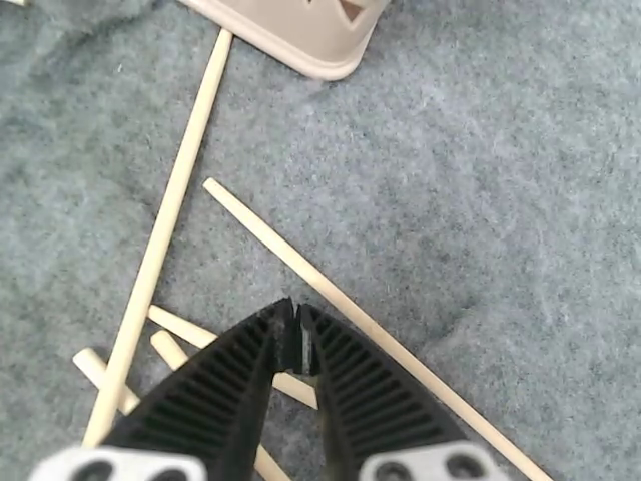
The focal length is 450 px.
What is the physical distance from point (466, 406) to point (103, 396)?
4.88 inches

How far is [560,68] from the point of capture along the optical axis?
0.228 m

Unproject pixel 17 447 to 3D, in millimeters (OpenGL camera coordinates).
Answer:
(-85, -56, -121)

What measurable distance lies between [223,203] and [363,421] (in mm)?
93

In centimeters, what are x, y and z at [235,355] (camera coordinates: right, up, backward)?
(-2.2, -2.7, -10.5)

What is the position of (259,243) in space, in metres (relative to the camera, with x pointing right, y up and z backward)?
(-0.025, -0.001, -0.158)

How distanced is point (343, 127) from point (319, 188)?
0.092 feet

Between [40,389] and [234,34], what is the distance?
0.134 m

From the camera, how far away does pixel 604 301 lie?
0.207 metres

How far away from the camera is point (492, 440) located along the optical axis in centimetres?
17.1

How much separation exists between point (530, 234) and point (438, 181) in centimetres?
4.9

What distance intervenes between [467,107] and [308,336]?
5.42 inches

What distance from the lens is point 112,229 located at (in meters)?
0.140

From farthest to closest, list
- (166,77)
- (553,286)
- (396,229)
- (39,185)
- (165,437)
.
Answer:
(553,286) > (396,229) > (166,77) > (39,185) > (165,437)

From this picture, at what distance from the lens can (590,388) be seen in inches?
7.66

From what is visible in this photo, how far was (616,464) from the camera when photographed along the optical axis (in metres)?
0.191

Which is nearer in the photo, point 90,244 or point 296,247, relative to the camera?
point 90,244

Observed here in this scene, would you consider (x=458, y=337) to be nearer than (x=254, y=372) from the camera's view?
No

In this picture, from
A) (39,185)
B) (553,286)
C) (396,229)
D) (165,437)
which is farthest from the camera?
(553,286)

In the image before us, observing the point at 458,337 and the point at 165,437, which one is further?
the point at 458,337

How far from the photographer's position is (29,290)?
0.130 m

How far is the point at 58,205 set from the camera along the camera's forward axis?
0.136 meters

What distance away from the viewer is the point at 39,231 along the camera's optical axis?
13.3cm
